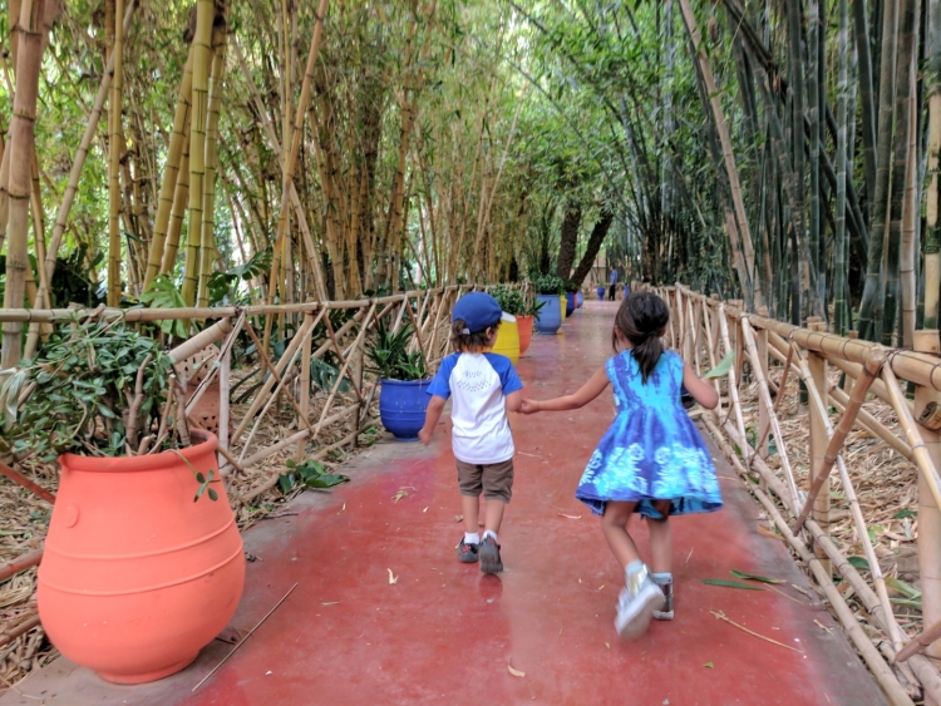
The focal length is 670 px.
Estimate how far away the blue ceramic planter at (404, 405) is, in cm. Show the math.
Edges: (404, 380), (404, 439)
True size ≈ 29.6 cm
Size in the image = 439 − 380 = 59 px
Depth = focal length × true size / size in the image = 670 × 29.6 / 59 = 336.1 cm
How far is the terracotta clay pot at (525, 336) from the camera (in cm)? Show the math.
Edges: (522, 315), (523, 357)
True size ≈ 42.7 cm
Size in the image = √((523 − 522)² + (357 − 315)²) = 42 px
Depth = focal length × true size / size in the image = 670 × 42.7 / 42 = 681.2 cm
